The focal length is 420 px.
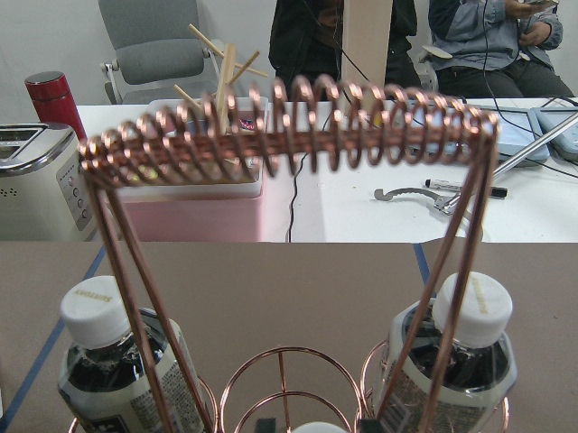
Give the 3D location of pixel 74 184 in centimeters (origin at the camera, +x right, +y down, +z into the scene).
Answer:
(-32.6, -5.2, 63.6)

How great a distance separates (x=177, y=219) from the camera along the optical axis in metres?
0.639

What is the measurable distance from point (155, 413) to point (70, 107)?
2.217 feet

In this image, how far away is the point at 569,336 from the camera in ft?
1.369

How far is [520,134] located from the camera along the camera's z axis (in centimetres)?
89.5

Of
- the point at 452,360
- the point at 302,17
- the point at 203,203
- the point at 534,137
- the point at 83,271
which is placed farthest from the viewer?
the point at 302,17

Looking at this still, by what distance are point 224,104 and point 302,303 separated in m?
0.415

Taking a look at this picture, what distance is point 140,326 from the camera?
0.132 meters

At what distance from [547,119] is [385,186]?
0.454 metres

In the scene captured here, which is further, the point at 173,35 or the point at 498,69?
the point at 173,35

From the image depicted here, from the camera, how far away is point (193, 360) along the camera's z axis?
0.409 meters

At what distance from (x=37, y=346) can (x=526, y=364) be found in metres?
0.481

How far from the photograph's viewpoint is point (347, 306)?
17.92 inches

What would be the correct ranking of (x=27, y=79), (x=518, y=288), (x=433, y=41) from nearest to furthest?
(x=518, y=288), (x=27, y=79), (x=433, y=41)

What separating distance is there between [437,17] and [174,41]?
1229 millimetres

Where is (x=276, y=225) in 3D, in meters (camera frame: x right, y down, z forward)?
(-0.022, 0.012, 0.733)

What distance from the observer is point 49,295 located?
0.481 meters

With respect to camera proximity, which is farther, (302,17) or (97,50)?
(97,50)

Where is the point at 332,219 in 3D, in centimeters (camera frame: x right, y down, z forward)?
(7.6, 0.1, 74.1)

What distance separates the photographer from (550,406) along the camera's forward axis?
1.186 feet

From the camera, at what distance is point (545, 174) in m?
0.827

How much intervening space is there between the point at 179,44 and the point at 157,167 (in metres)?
2.199

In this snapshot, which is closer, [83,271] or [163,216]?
[83,271]
